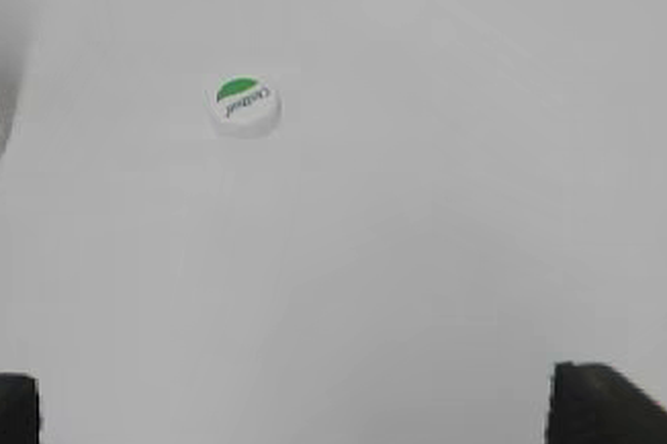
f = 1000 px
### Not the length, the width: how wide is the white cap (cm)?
roughly 3cm

